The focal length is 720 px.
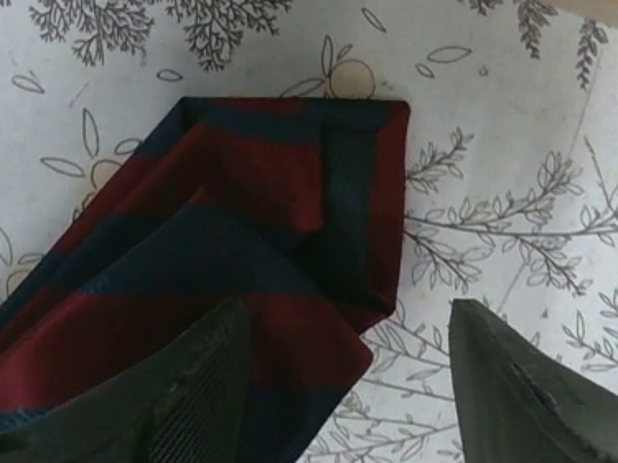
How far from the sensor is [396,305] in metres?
0.173

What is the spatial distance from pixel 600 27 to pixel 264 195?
0.266ft

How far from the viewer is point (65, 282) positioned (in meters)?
0.162

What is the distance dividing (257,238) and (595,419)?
8.8cm

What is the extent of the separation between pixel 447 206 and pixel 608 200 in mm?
37

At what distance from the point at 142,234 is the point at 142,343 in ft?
0.086

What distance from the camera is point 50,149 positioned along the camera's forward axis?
0.169 m

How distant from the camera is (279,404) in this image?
0.497ft

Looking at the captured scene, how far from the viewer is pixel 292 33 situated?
0.511 ft

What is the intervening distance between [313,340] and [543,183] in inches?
2.48

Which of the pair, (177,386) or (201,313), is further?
(201,313)

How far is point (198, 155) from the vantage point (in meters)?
0.156

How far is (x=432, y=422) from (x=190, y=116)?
9.7cm

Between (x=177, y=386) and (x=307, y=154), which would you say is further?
(x=307, y=154)

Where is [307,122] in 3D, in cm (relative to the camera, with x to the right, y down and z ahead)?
(0.0, -2.4, 15.6)

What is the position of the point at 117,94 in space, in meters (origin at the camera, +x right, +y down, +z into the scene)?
(-0.043, -0.031, 0.164)

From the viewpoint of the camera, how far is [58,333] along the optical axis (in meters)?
0.141

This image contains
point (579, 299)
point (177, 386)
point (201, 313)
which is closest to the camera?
point (177, 386)

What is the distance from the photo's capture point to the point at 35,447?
7.4 cm

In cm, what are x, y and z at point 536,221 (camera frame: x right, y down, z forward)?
(5.3, -0.2, 16.3)

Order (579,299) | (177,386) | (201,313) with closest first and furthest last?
1. (177,386)
2. (201,313)
3. (579,299)

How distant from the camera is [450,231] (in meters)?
0.166

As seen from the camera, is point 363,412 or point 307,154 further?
point 363,412
